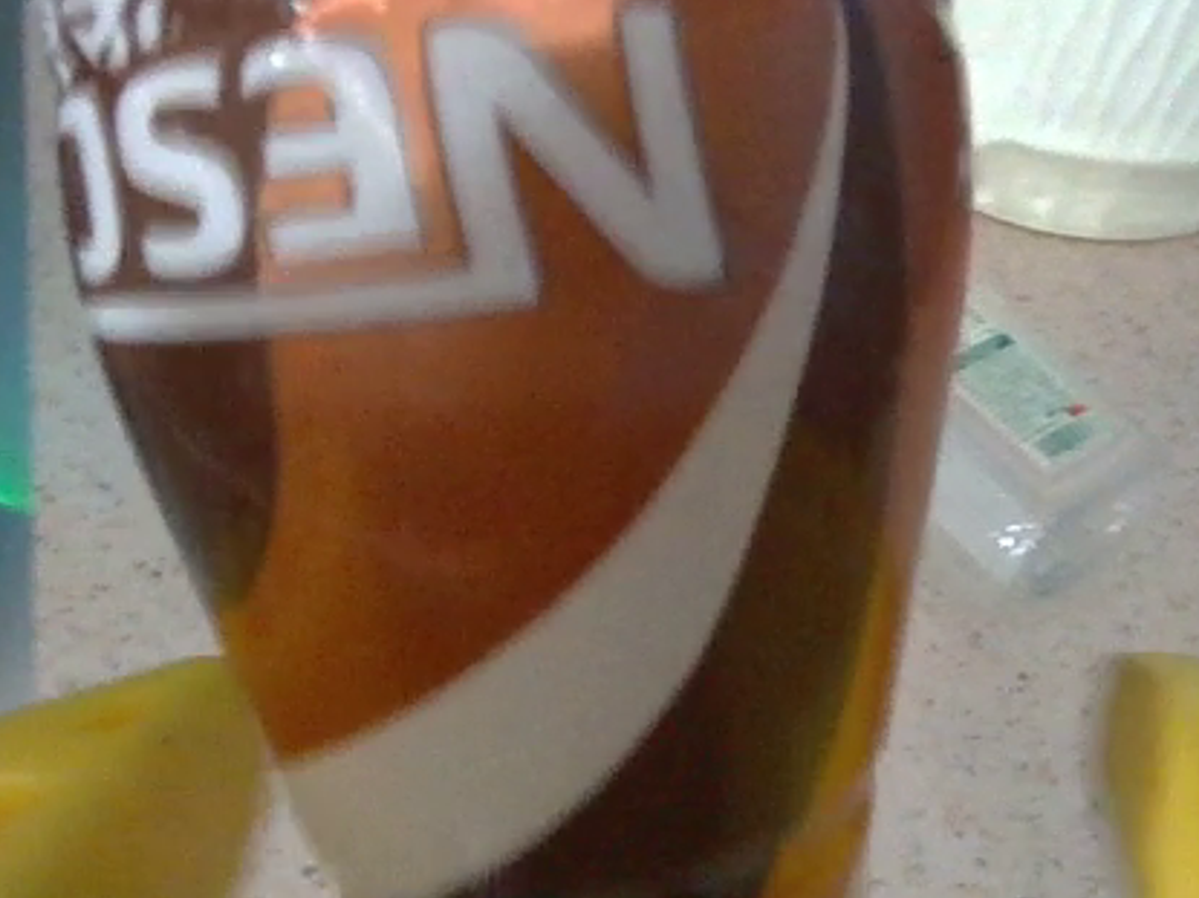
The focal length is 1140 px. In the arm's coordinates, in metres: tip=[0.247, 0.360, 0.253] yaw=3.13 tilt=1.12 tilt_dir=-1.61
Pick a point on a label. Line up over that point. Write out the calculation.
Label: at (489, 229)
Going straight down, the gripper lands at: (679, 714)
Gap right in the image ≈ -0.012 m
Gap up in the image ≈ 0.007 m
Image right, in the arm's axes = (cos(yaw), sin(yaw)) = (cos(3.13), sin(3.13)) = (-1.000, 0.012)
Image up, in the arm's axes = (-sin(yaw), cos(yaw)) = (-0.012, -1.000)
Move = gap right · image right + gap up · image up = -0.012 · (-1.000, 0.012) + 0.007 · (-0.012, -1.000) = (0.012, -0.007) m
Goal = tip + move = (0.247, 0.360) + (0.012, -0.007) = (0.259, 0.353) m
Length of the move = √(0.012² + (-0.007)²) = 0.014 m
Lined up before the move (within 0.02 m)? 0.014 < 0.02, so yes
